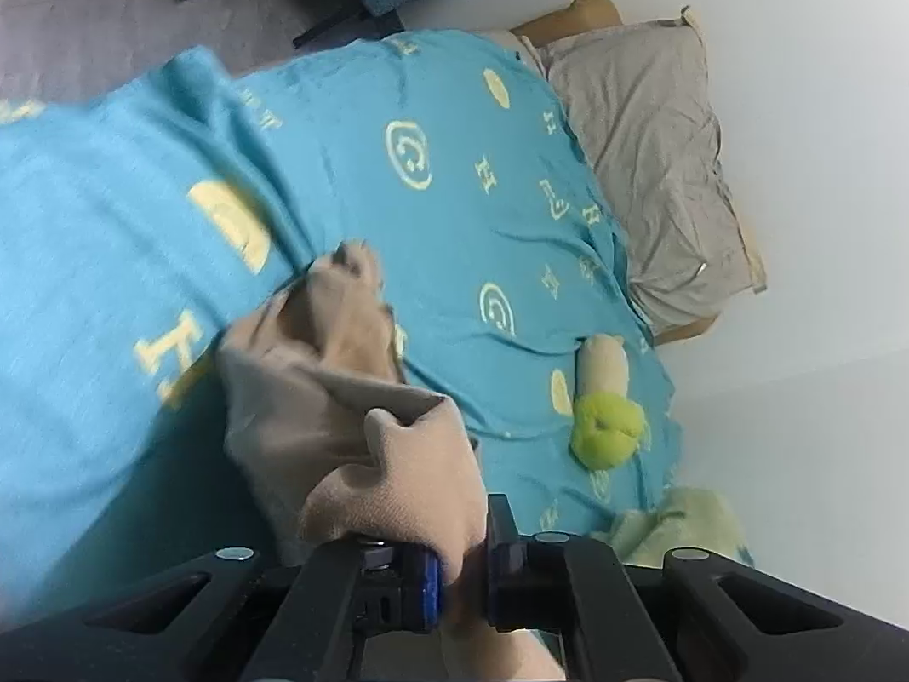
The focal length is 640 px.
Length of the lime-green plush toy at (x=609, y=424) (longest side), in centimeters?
~19.8 centimeters
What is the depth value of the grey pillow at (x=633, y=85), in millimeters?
~1172 millimeters
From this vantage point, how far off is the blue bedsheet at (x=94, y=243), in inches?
~11.3 inches
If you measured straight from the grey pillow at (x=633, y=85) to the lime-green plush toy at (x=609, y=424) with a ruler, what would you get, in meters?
~0.735 meters
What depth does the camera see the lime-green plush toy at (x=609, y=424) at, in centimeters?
~85.3 centimeters
